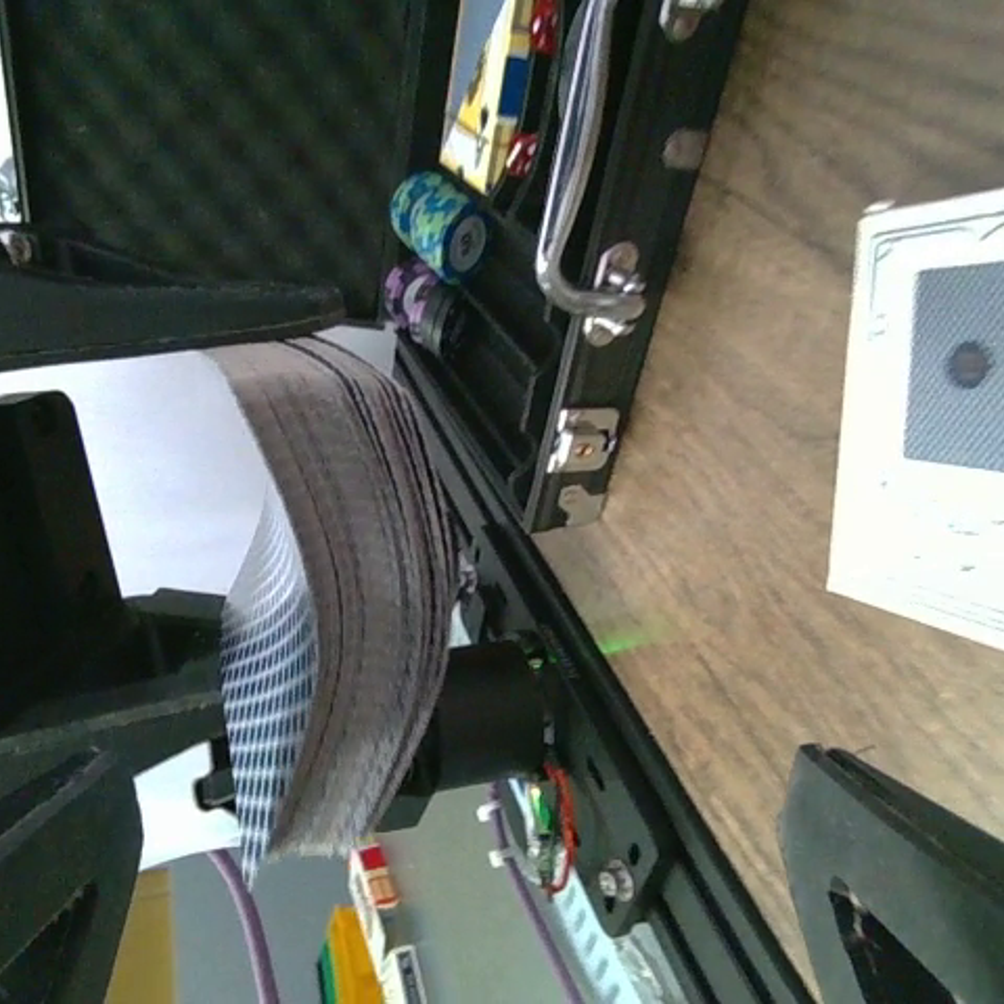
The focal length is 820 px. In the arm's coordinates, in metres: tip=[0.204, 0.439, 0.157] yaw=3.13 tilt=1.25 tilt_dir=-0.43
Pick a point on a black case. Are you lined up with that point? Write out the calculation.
Black case: pixel (208, 137)
Spot straight below the gripper: right of the image
Offset right in the image: about -0.373 m
Offset up in the image: about 0.218 m
Image right, in the arm's axes = (cos(yaw), sin(yaw)) = (cos(3.13), sin(3.13)) = (-1.000, 0.012)
Image up, in the arm's axes = (-sin(yaw), cos(yaw)) = (-0.012, -1.000)
Move = offset right * image right + offset up * image up = -0.373 * (-1.000, 0.012) + 0.218 * (-0.012, -1.000) = (0.370, -0.222) m
Goal = tip + move = (0.204, 0.439) + (0.370, -0.222) = (0.574, 0.217) m
Distance to move = sqrt(0.370^2 + (-0.222)^2) = 0.431 m
Lined up (within 0.02 m)? 0.431 >= 0.02, so no
